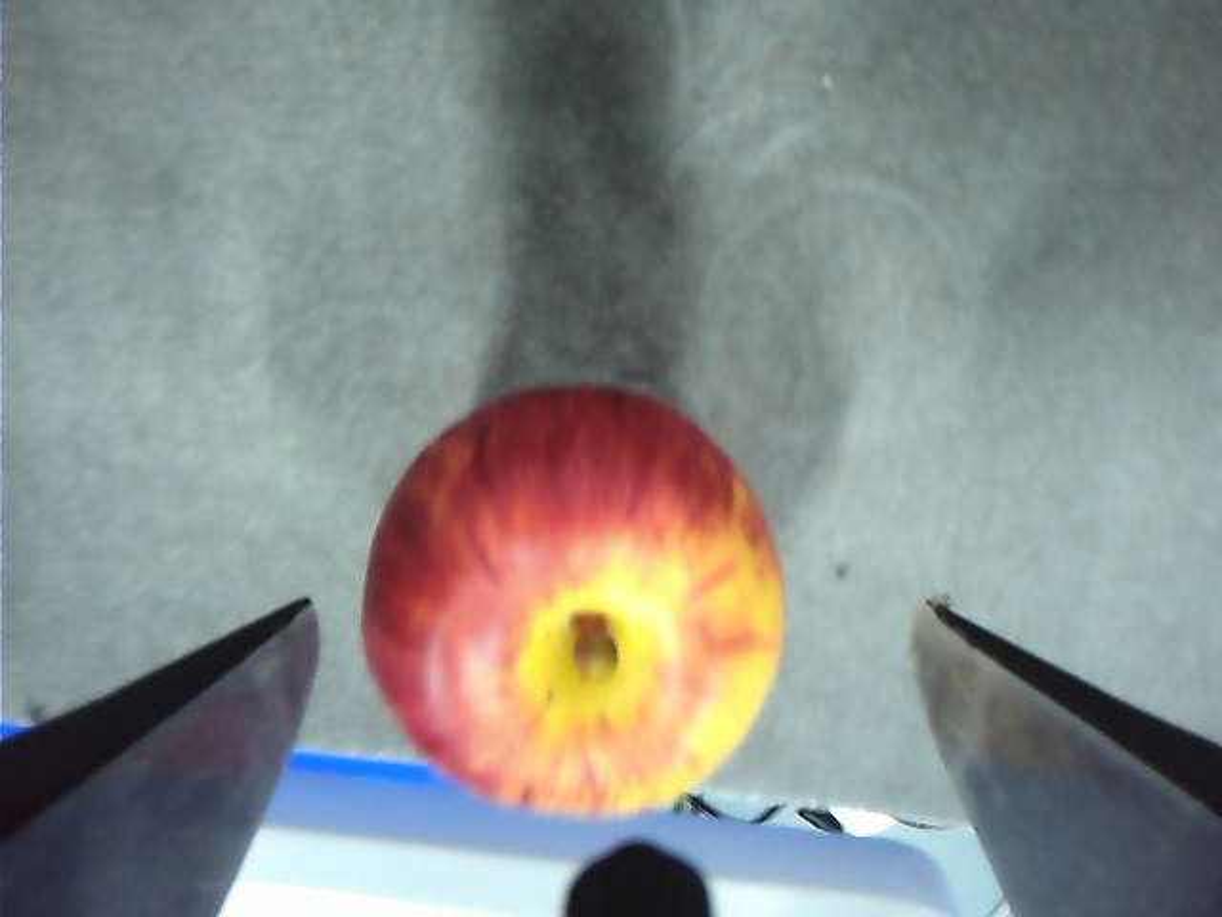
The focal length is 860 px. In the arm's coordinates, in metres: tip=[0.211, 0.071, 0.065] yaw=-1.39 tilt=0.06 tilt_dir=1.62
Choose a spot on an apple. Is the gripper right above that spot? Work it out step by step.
Apple: at (575, 619)
Where the gripper would land: (626, 609)
Error right in the picture ≈ -0.009 m
Error up in the picture ≈ -0.003 m
Picture right, in the arm's axes = (cos(yaw), sin(yaw)) = (cos(-1.39), sin(-1.39)) = (0.180, -0.984)
Picture up, in the arm's axes = (-sin(yaw), cos(yaw)) = (0.984, 0.180)
Move = error right * picture right + error up * picture up = -0.009 * (0.180, -0.984) + (-0.003) * (0.984, 0.180) = (-0.005, 0.008) m
Target = tip + move = (0.211, 0.071) + (-0.005, 0.008) = (0.206, 0.079) m
Length of the move = sqrt((-0.005)^2 + 0.008^2) = 0.009 m
Lined up (within 0.02 m)? 0.009 < 0.02, so yes
